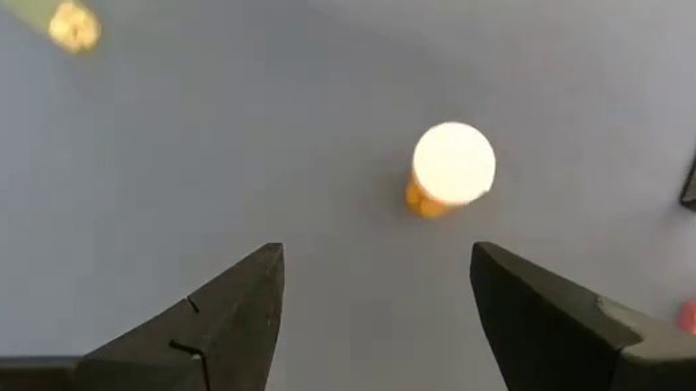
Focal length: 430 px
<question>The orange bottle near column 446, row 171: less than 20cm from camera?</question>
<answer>Yes.</answer>
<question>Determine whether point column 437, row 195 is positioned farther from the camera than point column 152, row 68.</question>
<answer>No.</answer>
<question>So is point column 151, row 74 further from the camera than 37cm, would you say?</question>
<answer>No.</answer>
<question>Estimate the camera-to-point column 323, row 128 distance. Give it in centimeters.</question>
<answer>21.2</answer>
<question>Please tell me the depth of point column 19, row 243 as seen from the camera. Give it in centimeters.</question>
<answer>21.3</answer>
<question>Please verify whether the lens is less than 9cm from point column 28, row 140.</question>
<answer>No.</answer>
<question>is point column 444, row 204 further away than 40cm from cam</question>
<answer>No.</answer>
